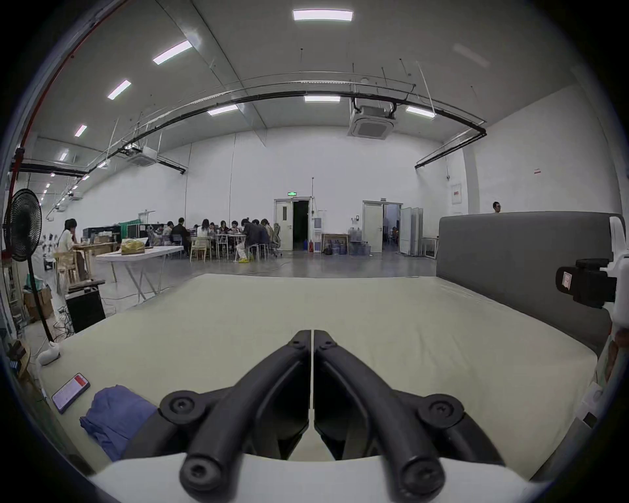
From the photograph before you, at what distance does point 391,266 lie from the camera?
15.914 ft

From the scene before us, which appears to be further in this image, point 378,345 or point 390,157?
point 390,157

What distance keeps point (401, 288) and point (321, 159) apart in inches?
281.67

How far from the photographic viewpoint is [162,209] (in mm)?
7111

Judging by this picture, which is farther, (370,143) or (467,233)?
(370,143)

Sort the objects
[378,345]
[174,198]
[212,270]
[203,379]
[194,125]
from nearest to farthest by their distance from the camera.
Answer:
[203,379]
[378,345]
[212,270]
[194,125]
[174,198]

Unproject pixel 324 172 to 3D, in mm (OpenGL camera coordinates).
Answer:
(410, 3250, -7080)

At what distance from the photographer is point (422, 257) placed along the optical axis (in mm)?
6168

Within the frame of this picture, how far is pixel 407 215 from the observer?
256.21 inches

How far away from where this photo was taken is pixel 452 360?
38.5 centimetres

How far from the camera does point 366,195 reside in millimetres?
7160

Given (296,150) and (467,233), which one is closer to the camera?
(467,233)

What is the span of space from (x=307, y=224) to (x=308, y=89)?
5101mm

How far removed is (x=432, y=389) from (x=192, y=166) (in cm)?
997.8

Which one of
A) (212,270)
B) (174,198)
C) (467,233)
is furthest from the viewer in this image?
(174,198)

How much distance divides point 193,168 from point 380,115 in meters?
8.122

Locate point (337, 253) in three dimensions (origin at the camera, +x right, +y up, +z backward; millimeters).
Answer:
(835, -47, -6739)

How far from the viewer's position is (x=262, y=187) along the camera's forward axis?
715.1 cm

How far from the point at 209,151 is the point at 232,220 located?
3.613 meters

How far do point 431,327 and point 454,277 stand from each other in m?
0.806

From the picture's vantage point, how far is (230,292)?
102.3 cm

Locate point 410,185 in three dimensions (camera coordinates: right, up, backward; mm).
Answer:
(4163, 2880, -7041)

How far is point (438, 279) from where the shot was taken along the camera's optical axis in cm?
126.7
